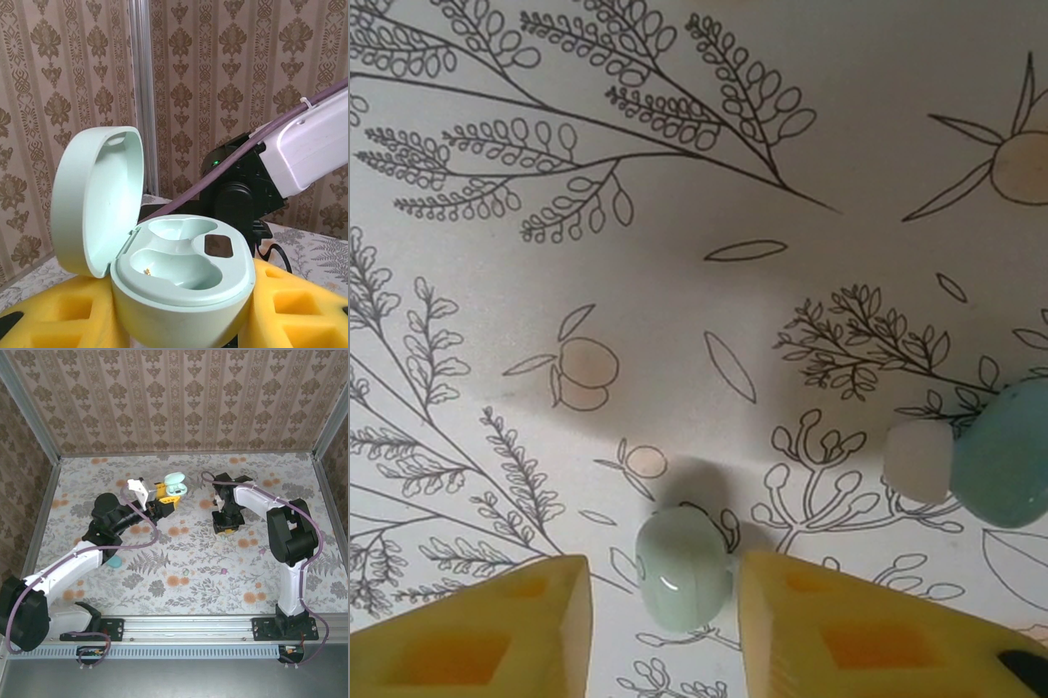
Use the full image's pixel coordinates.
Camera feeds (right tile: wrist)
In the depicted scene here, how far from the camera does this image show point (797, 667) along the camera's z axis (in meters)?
0.063

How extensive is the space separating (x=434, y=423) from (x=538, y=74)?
0.196 ft

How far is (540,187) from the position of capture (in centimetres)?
8.7

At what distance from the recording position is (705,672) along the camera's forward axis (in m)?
0.134

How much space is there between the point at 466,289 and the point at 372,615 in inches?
3.24

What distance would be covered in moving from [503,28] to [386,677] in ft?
0.238

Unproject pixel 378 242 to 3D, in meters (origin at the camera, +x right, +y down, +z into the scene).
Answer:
(-0.047, -0.016, 0.092)

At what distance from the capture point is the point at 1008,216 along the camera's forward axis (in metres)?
0.086

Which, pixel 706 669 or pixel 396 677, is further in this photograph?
pixel 706 669

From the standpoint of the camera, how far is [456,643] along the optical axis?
7.1 centimetres

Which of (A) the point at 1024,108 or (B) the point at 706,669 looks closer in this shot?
(A) the point at 1024,108

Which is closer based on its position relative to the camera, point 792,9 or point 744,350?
point 792,9

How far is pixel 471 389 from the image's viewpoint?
0.104m

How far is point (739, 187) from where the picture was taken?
3.37 inches

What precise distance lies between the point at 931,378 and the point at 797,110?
0.143ft

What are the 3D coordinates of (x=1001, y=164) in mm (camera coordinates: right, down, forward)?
(37, -23, 82)

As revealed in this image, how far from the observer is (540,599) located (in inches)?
2.99
